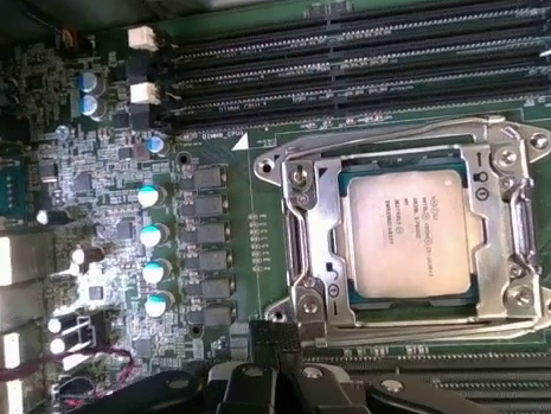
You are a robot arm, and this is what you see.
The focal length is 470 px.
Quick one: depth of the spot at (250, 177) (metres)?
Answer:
~0.177 metres
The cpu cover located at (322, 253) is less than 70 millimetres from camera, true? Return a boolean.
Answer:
false
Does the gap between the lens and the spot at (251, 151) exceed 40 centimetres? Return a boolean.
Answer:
false
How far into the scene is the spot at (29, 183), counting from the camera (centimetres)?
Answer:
~18.6 centimetres
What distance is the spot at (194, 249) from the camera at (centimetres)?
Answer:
~17.8 centimetres
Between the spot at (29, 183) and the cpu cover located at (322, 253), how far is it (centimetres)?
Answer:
~12.3 centimetres
